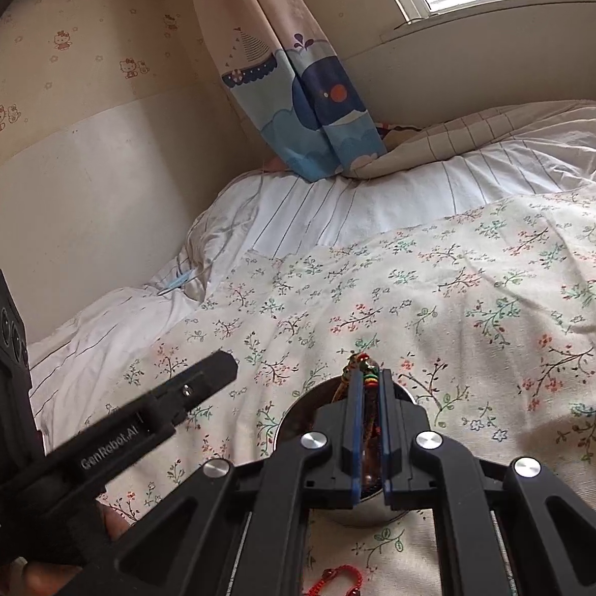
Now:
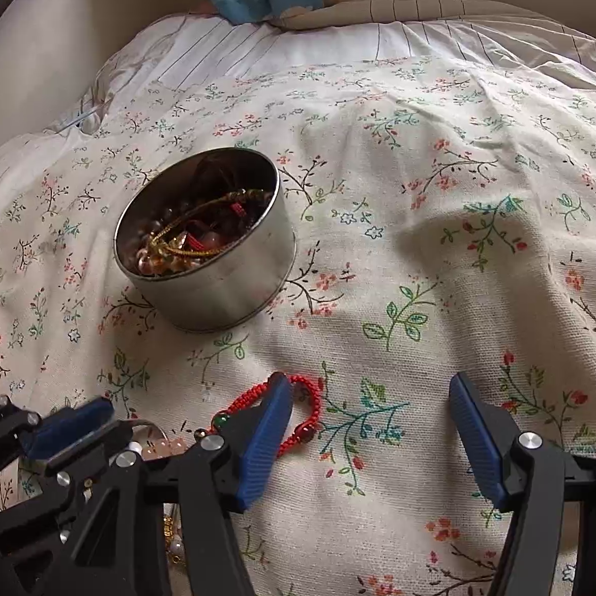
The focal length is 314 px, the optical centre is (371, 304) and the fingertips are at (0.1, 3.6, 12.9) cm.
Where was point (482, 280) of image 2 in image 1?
[590, 470]
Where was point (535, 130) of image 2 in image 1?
out of view
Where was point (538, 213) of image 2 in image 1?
out of view
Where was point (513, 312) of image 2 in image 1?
out of view
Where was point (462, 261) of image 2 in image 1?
[573, 456]
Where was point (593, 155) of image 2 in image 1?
out of view
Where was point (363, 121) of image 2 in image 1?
[472, 317]
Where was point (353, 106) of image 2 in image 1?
[457, 295]
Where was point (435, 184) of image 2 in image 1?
[545, 386]
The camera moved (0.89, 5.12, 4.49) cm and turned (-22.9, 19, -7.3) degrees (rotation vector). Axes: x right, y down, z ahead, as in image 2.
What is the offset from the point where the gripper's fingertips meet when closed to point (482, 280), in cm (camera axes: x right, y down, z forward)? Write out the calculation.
Same point in image 1: (590, 470)
Lens distortion: too large to triangulate
Estimated depth ~ 13.1 cm
Right of the camera ~ 4.9 cm
Down from the camera ~ -1.0 cm
Offset = (right, down, depth) - fingertips = (4.9, -1.0, 13.1) - (0.1, 3.6, 12.9) = (4.8, -4.6, 0.2) cm
Between the fingers? no
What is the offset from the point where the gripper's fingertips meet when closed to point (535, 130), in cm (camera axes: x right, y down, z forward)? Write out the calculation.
Same point in image 1: out of view, so can't triangulate
Estimated depth ~ 17.9 cm
Right of the camera ~ 11.9 cm
Down from the camera ~ -12.7 cm
Offset = (right, down, depth) - fingertips = (11.9, -12.7, 17.9) - (0.1, 3.6, 12.9) = (11.8, -16.3, 5.0) cm
Between the fingers? no
